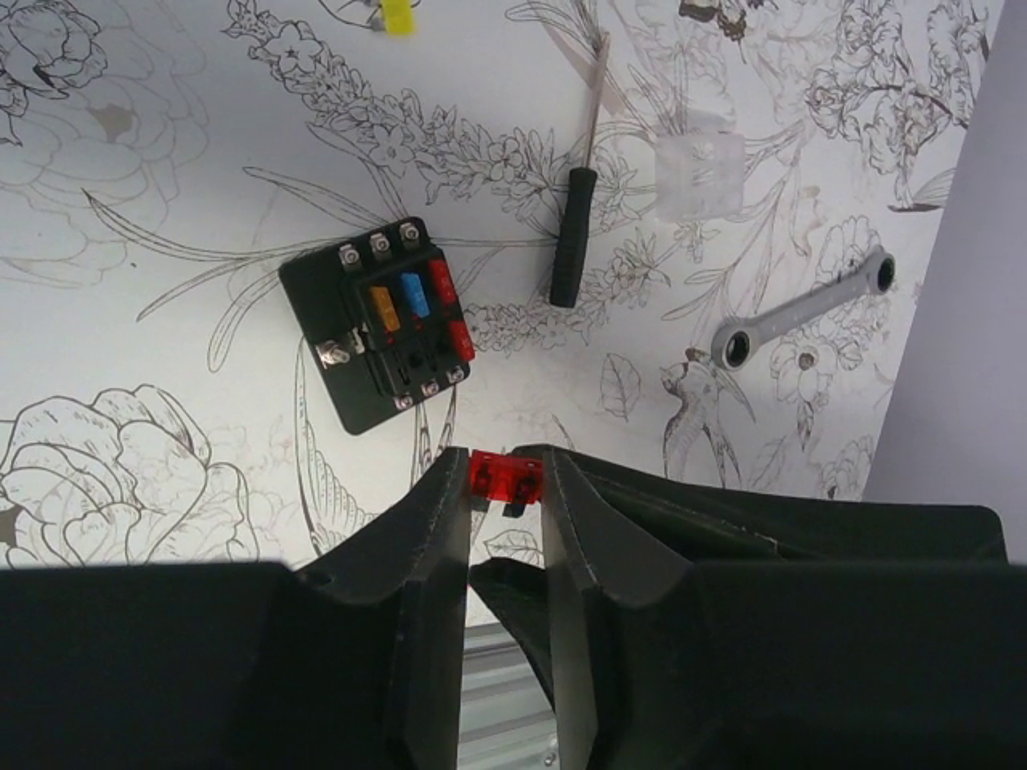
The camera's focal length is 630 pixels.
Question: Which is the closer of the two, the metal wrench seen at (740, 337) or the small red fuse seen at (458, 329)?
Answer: The small red fuse is closest.

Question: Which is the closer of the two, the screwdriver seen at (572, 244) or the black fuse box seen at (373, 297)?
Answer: The black fuse box is closest.

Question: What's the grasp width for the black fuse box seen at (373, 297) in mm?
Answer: Roughly 68 mm.

